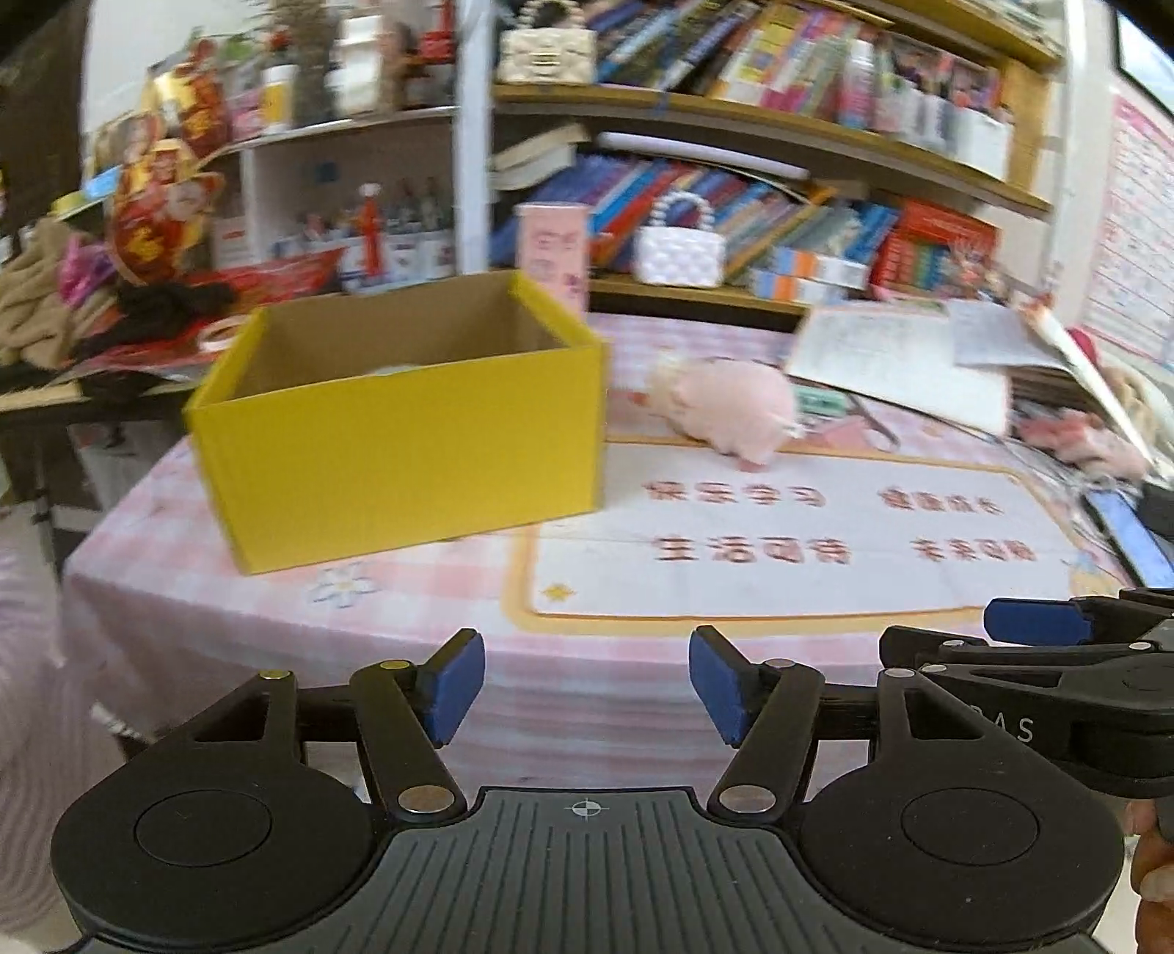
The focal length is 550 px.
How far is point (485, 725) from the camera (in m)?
0.304
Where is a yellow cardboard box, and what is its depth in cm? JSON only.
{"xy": [323, 459], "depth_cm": 27.6}
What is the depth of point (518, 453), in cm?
32.2
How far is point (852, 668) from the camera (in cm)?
27.4
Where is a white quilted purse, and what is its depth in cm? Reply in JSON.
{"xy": [670, 256], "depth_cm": 72.2}
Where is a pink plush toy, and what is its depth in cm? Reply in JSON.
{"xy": [735, 405], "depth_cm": 40.8}
